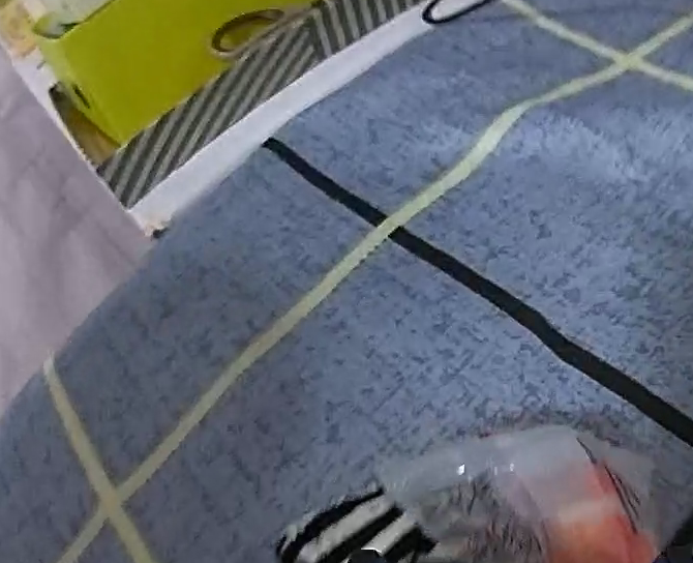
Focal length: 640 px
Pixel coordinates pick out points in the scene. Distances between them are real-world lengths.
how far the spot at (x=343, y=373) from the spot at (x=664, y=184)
Roughly 14.2 centimetres in a straight line.
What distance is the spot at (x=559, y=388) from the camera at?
The camera is 18.9 centimetres from the spot at (x=559, y=388).
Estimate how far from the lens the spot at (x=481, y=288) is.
That's 22.4 centimetres.
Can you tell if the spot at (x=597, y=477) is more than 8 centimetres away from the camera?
Yes.
